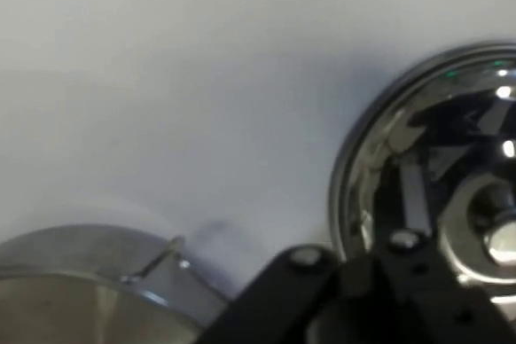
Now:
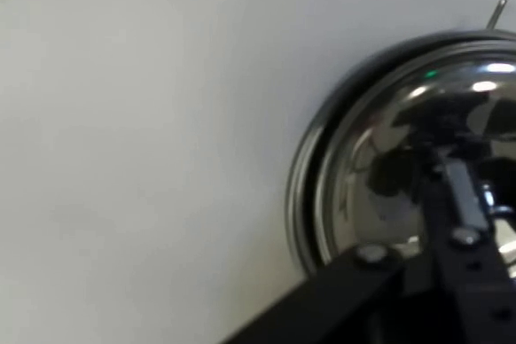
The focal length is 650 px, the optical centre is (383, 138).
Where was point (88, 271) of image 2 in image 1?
out of view
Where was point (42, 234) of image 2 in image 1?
out of view
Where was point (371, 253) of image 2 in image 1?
on the gripper
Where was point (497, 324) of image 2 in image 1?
on the gripper
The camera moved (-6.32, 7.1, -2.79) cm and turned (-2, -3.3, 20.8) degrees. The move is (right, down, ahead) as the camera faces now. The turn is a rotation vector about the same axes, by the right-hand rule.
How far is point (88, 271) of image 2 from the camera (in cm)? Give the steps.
Match in image 1: out of view, so can't triangulate
Depth by eye ≈ 22.3 cm
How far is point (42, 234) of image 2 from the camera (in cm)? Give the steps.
Match in image 1: out of view, so can't triangulate
Depth by eye ≈ 21.7 cm
